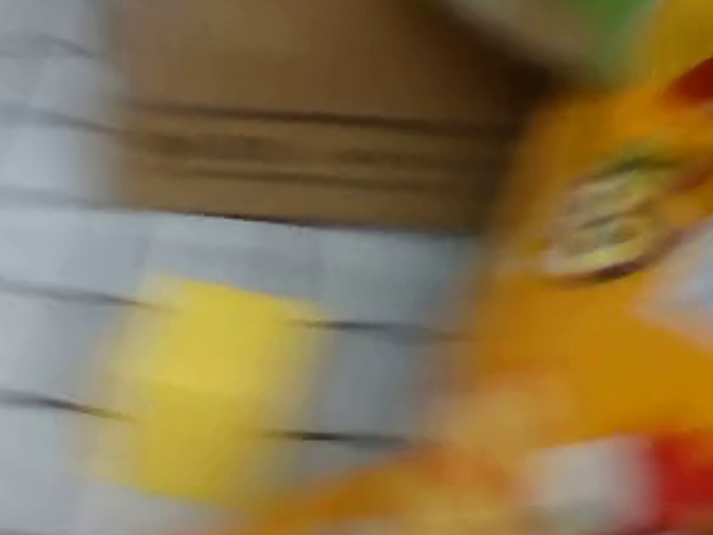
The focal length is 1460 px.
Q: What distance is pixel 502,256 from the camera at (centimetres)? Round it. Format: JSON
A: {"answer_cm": 32}
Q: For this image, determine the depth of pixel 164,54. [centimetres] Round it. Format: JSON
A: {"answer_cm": 38}
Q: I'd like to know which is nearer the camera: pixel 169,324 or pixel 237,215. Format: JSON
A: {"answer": "pixel 169,324"}
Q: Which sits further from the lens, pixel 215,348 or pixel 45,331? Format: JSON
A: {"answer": "pixel 45,331"}
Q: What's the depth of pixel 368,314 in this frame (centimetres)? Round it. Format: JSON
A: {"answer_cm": 40}
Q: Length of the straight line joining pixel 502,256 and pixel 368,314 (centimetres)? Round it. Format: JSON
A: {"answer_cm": 8}
